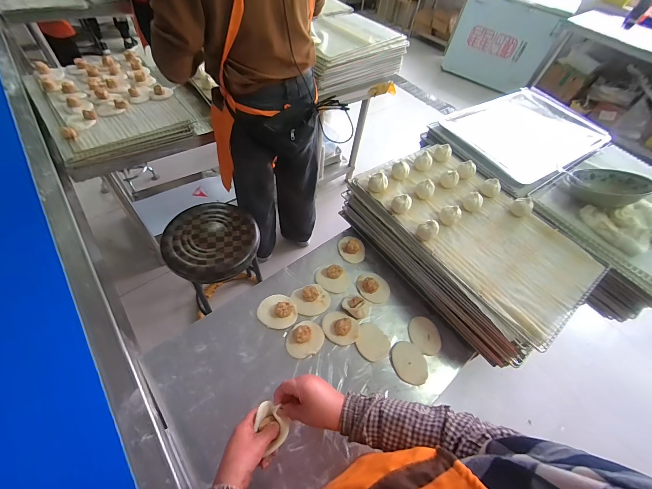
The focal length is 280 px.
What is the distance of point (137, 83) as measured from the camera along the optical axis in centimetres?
115.2

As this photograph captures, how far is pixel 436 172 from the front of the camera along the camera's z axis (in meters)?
0.915

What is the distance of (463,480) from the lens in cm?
23.5

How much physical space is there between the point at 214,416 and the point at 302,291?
0.323 m

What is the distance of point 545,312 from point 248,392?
691 mm

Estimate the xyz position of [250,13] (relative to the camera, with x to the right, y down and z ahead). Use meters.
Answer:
(-0.190, -0.584, 0.714)

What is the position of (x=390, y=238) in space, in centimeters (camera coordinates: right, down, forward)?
(18.1, -1.7, 79.0)

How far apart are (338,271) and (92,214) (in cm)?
186.4

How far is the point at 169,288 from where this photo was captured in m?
1.507

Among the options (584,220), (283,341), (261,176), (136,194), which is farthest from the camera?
(136,194)

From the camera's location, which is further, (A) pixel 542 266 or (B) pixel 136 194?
(B) pixel 136 194

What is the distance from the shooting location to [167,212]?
1.688m

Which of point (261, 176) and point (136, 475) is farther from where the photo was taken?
point (261, 176)

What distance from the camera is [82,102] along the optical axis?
102.9 centimetres

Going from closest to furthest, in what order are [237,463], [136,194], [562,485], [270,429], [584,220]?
[562,485] → [237,463] → [270,429] → [584,220] → [136,194]

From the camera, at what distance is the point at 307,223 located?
5.080 feet

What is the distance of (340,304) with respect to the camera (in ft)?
2.445

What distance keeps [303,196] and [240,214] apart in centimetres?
40.0

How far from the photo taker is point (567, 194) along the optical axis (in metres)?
0.900

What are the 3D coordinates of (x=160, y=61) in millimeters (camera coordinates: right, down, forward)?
(-445, -491, 758)

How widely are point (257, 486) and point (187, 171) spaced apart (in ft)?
6.262

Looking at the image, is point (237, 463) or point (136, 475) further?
point (136, 475)

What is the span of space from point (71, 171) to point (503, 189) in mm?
1399
